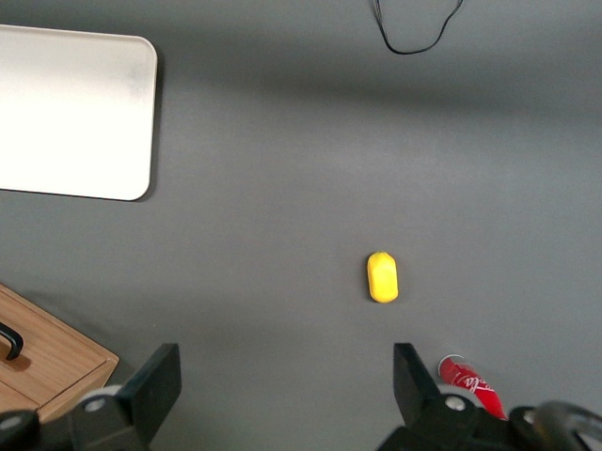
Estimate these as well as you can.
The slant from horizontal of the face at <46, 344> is 88°.
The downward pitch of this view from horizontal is 86°.
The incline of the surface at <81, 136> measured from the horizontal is 0°.
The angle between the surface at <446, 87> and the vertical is 90°.
